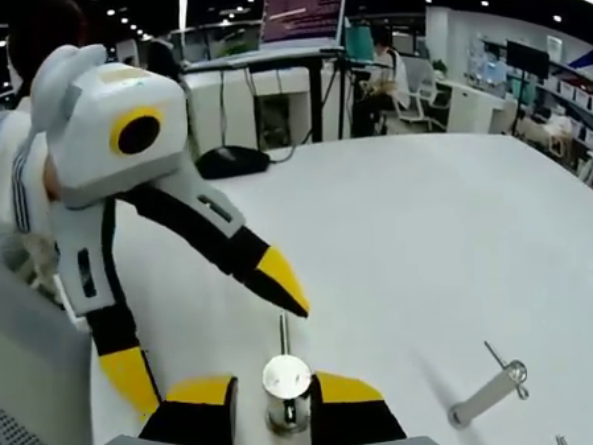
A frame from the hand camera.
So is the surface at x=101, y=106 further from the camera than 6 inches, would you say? Nope.
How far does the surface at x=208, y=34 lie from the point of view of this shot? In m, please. Roughly 4.222 meters.
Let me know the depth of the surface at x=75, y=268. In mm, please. Roughly 102 millimeters.
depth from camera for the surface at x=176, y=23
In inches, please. About 156.4 inches.
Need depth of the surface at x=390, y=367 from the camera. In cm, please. Maybe 15.8 centimeters.
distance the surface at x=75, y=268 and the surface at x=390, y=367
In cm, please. 19.1 centimeters
